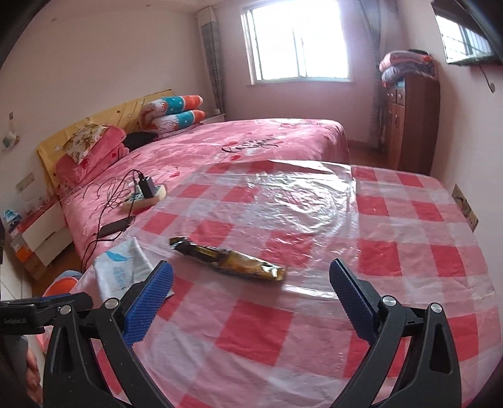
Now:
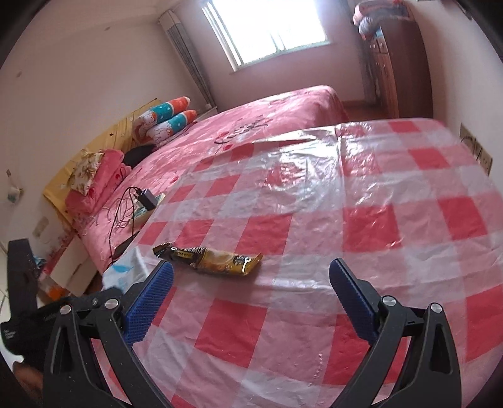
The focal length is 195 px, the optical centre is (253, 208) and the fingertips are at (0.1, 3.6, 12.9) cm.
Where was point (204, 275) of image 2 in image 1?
[225, 275]
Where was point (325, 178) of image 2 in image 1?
[342, 210]
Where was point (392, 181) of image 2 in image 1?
[397, 224]
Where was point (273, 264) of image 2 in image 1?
[297, 275]
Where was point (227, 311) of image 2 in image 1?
[252, 312]
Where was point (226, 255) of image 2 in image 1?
[255, 260]
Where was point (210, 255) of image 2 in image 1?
[237, 257]
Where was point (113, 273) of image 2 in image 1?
[108, 261]
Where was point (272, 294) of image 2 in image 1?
[298, 301]
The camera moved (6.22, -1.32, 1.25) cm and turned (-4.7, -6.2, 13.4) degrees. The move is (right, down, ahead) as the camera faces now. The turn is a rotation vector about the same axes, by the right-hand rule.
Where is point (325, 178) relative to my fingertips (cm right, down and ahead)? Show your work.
In image 1: (342, 210)
Lens distortion: too large to triangulate
Depth ≈ 23.9 cm
Right of the camera ≈ 9.4 cm
Down from the camera ≈ -3.8 cm
Offset = (right, down, depth) − fingertips = (9.4, -3.8, 23.9) − (0.1, 3.6, 12.9) = (9.3, -7.4, 11.0) cm
If I closed now, would that point be between the fingertips? no
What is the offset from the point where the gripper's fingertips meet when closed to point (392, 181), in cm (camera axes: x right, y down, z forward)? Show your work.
In image 1: (397, 224)
Lens distortion: too large to triangulate
Depth ≈ 18.3 cm
Right of the camera ≈ 16.3 cm
Down from the camera ≈ -3.1 cm
Offset = (right, down, depth) − fingertips = (16.3, -3.1, 18.3) − (0.1, 3.6, 12.9) = (16.2, -6.7, 5.4) cm
If I closed now, would that point be between the fingertips? no
